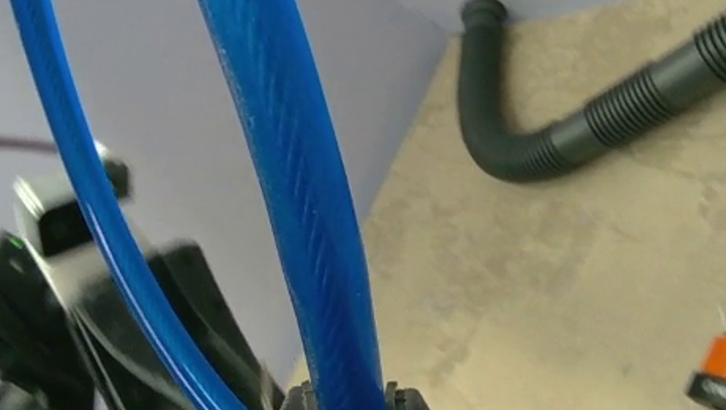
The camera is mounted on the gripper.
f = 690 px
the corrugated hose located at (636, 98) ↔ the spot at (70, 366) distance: 0.444 metres
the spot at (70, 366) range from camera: 0.420 metres
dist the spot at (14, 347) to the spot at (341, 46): 0.607 metres
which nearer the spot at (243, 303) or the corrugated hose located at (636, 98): the corrugated hose located at (636, 98)
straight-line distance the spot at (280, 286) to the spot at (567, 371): 0.459 metres
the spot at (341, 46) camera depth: 0.906 metres
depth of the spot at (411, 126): 0.920 metres
